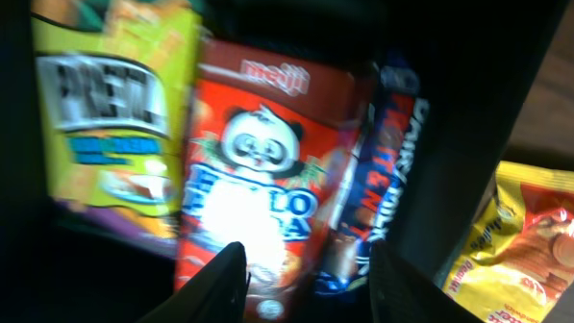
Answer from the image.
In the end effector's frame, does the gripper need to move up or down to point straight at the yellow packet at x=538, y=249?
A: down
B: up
A

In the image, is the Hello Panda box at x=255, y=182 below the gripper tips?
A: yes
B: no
B

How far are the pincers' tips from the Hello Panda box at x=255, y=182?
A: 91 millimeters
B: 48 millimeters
B

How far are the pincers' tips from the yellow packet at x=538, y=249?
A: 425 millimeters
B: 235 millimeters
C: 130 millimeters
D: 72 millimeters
C

